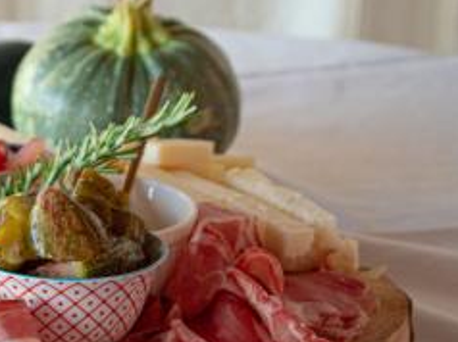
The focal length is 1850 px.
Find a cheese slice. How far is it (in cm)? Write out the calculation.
Pixel: (264, 214)
Opposite edges: (143, 166), (322, 256)
Size in the image = sqrt((322 - 143)^2 + (256 - 166)^2) = 200 px
True size ≈ 10.1 cm
Distance = focal length * true size / size in the image = 1850 * 10.1 / 200 = 93.4 cm
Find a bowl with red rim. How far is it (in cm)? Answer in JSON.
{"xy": [74, 302], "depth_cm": 81.0}
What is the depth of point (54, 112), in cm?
115.4
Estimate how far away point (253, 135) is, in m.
1.298
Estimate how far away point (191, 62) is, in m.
1.143
